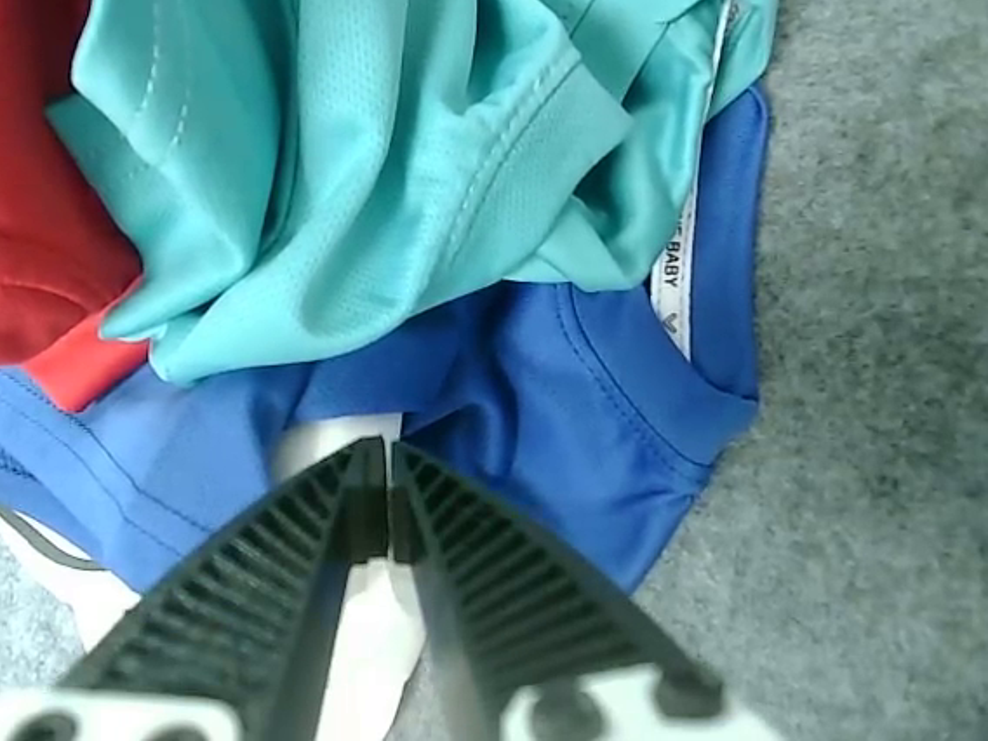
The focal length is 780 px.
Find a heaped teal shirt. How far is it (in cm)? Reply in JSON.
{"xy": [345, 119], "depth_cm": 14.1}
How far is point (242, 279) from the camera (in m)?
0.15
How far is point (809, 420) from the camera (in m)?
0.21
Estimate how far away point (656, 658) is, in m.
0.08
